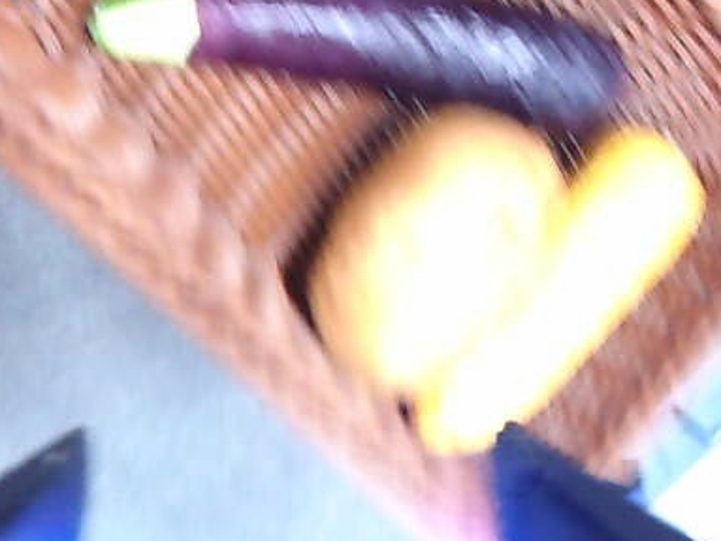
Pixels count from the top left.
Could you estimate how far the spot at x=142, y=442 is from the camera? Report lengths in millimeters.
Around 306 millimeters.
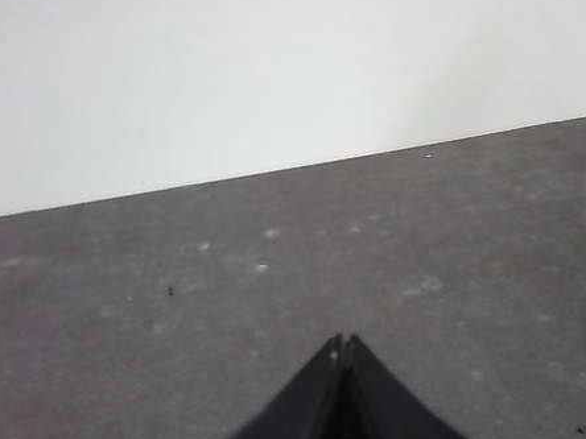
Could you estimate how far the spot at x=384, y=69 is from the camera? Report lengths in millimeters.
Around 751 millimeters.
